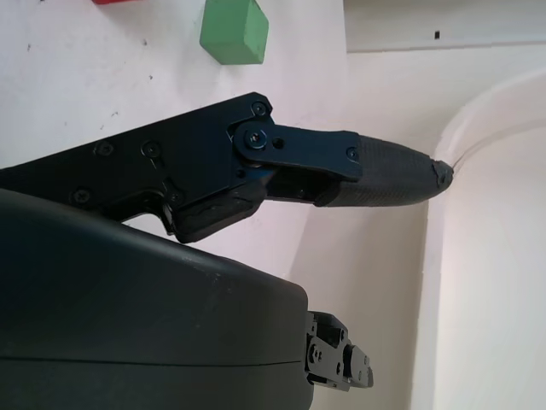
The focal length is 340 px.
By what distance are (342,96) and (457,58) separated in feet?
1.91

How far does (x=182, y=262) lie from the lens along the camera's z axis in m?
0.07

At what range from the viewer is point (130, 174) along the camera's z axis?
0.248ft

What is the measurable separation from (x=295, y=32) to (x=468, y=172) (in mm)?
642

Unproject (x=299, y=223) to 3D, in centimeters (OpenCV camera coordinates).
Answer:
(3.9, 3.4, 66.1)

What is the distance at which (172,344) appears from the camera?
0.06 m

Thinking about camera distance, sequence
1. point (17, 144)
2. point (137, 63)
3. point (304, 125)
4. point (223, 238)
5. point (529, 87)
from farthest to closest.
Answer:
point (529, 87) → point (304, 125) → point (223, 238) → point (137, 63) → point (17, 144)

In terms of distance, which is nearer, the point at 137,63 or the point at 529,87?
the point at 137,63

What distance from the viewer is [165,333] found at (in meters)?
0.06

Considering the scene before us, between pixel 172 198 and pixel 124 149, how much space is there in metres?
0.01

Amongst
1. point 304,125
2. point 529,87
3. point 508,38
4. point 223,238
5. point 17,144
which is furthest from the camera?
point 508,38

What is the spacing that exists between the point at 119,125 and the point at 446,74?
1172 mm

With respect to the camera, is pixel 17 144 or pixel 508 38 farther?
pixel 508 38

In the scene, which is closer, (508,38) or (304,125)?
(304,125)

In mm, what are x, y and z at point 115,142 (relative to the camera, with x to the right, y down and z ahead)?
(-37, -14, 75)

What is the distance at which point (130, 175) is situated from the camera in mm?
75

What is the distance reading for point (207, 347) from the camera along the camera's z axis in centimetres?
6.9

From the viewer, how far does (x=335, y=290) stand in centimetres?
84.1

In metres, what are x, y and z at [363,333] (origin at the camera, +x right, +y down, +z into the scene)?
(0.192, 0.292, 0.766)

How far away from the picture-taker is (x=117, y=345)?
5.6cm

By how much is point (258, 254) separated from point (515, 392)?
1.719ft

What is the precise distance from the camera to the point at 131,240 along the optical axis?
60 millimetres

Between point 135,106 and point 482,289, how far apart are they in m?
0.74
